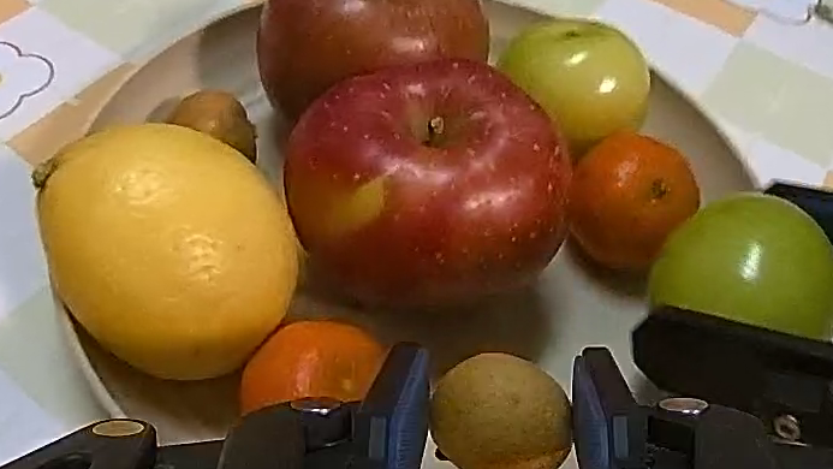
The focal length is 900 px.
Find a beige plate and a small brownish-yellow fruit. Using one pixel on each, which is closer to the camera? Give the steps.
Beige plate: at (570, 309), depth ≈ 24.4 cm
Small brownish-yellow fruit: at (497, 419), depth ≈ 14.2 cm
Compare the depths: 14.2 < 24.4
Answer: small brownish-yellow fruit
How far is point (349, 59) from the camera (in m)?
0.23
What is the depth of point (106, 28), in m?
0.30
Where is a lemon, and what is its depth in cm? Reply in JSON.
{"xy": [168, 244], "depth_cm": 17.7}
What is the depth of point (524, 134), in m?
0.20
